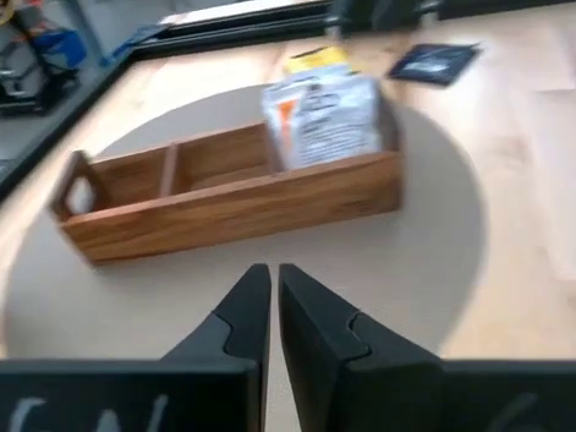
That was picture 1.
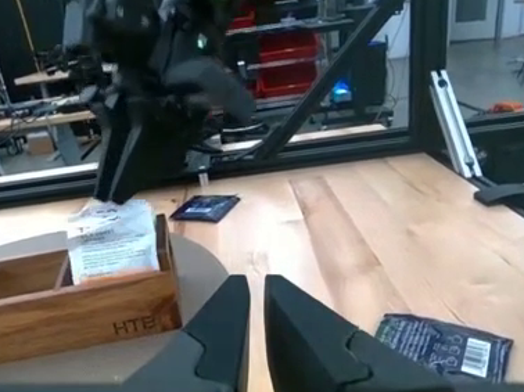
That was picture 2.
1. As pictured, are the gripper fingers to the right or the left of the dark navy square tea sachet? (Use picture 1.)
Left.
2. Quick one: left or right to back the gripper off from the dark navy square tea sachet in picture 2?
Left.
